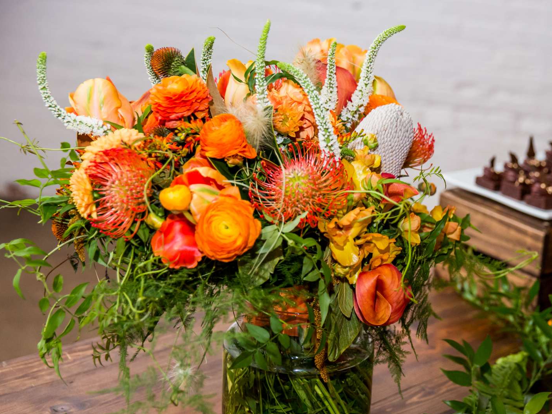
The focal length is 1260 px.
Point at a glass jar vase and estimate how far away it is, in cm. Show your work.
Pixel: (299, 405)
Opposite edges: (222, 405), (368, 403)
Size in pixels = √((368 − 222)² + (405 − 403)²) = 146 px
Actual size ≈ 16.0 cm
Depth = focal length × actual size / size in pixels = 1260 × 16.0 / 146 = 138.1 cm
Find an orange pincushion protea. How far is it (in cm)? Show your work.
Pixel: (300, 186)
Opposite edges: (250, 195), (348, 177)
Size in pixels = √((348 − 250)² + (195 − 177)²) = 100 px
Actual size ≈ 10.0 cm
Depth = focal length × actual size / size in pixels = 1260 × 10.0 / 100 = 126.0 cm
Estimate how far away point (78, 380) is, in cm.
156.9
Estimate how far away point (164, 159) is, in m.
1.284
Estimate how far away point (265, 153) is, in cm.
130.9
